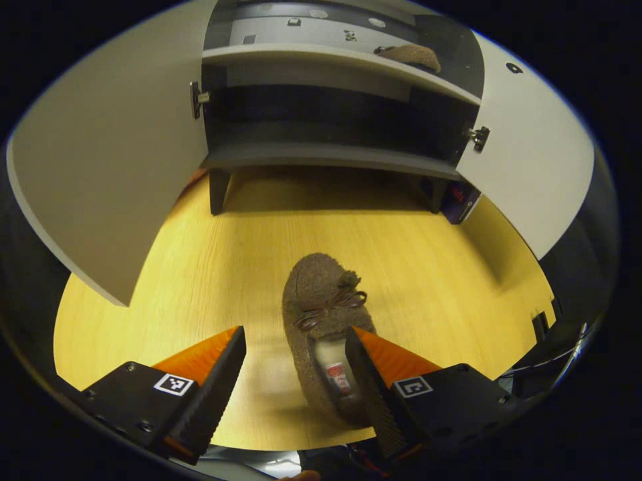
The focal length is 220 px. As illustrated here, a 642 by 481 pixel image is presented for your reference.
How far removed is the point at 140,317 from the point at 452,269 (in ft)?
1.614

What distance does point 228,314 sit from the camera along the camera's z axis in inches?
8.75

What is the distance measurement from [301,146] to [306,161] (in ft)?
0.153

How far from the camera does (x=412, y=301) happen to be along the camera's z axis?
273 mm

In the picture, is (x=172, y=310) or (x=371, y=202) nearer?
(x=172, y=310)

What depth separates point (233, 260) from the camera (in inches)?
10.97

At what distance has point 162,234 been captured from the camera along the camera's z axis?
0.291 metres

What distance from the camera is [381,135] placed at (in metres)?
0.404

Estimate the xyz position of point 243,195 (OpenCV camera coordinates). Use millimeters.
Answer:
(-148, -101, 386)

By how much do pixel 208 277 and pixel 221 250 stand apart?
0.178 feet

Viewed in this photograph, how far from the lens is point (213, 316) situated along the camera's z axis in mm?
216

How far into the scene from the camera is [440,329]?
244 mm

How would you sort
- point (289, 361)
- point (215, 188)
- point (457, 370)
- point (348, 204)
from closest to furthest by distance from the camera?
point (457, 370) → point (289, 361) → point (215, 188) → point (348, 204)

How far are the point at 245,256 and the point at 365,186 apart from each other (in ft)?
1.046

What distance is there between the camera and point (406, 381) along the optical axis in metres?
0.070

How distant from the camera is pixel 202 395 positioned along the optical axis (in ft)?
0.187

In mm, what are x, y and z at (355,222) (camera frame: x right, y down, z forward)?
(61, -37, 372)

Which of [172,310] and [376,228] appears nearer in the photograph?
[172,310]

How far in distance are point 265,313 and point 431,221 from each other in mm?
379

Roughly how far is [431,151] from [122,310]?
0.658 metres

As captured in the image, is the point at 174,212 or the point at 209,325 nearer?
the point at 209,325

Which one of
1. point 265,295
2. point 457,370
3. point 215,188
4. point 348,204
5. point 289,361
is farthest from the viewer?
point 348,204

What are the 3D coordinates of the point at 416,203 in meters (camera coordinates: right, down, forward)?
(0.223, -0.097, 0.452)
